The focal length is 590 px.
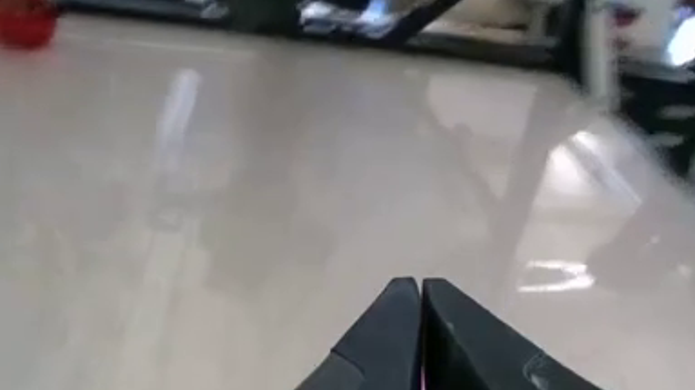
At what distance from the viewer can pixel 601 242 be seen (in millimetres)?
423

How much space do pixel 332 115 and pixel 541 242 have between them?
226mm

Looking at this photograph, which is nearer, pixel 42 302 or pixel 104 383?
pixel 104 383

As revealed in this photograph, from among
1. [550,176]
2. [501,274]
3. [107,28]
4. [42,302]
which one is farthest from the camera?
[107,28]

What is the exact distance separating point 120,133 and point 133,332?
214 millimetres

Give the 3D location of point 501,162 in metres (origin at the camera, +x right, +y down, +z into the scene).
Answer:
(0.136, -0.029, 0.512)

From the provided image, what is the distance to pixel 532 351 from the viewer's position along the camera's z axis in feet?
0.24

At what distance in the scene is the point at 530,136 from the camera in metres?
0.57

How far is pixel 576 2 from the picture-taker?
2.347 ft

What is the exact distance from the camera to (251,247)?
356mm

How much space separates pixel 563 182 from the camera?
495 mm

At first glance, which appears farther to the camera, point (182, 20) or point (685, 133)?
point (685, 133)

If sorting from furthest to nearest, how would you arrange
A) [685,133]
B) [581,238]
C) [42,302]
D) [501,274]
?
[685,133] > [581,238] > [501,274] > [42,302]

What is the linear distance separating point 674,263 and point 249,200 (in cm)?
30.4

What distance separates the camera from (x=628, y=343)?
0.33 metres

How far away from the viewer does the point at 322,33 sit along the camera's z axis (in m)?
0.72

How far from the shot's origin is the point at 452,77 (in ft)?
2.26

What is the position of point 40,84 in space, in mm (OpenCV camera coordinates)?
(-259, -93, 503)

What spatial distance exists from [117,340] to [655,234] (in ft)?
1.26

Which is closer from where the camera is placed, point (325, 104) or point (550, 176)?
point (550, 176)

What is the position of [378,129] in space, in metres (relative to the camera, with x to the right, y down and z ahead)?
(0.028, -0.058, 0.530)

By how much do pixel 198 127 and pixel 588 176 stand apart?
1.108 ft

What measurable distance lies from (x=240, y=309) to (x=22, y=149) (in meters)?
0.22
